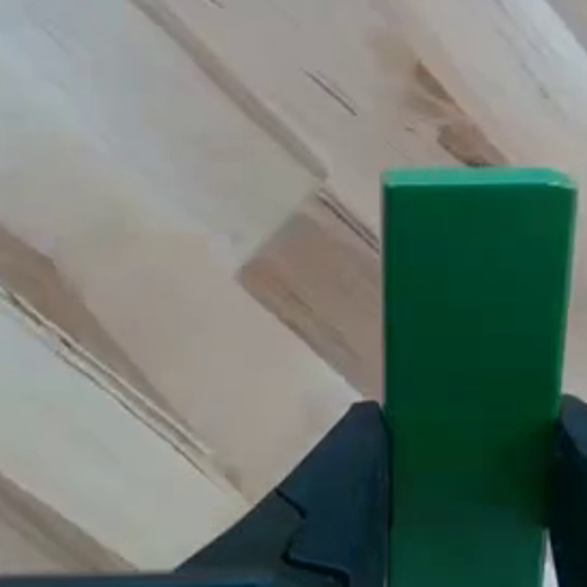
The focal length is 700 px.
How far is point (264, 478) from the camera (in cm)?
22.7
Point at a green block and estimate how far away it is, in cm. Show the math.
Position in the image: (476, 221)
Opposite edges: (386, 411), (558, 411)
Apparent size = 558 - 386 = 172 px
Real size ≈ 2.3 cm
Distance = focal length × real size / apparent size = 700 × 2.3 / 172 = 9.4 cm
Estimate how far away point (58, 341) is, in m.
0.203
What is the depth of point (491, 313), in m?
0.089
